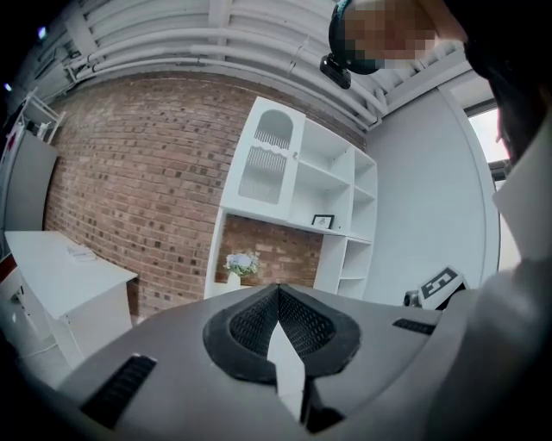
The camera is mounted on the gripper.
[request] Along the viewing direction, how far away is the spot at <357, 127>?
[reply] Depth: 1.30 metres.
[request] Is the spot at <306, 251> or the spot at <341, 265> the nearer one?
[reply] Closer: the spot at <341, 265>
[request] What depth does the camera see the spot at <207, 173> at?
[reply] Estimated at 0.77 metres.
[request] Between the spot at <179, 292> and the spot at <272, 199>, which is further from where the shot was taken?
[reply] The spot at <179, 292>, by depth.
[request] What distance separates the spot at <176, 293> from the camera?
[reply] Close to 0.67 metres.
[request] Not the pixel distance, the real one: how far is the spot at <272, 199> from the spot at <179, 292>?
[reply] Roughly 0.85 metres in a straight line.
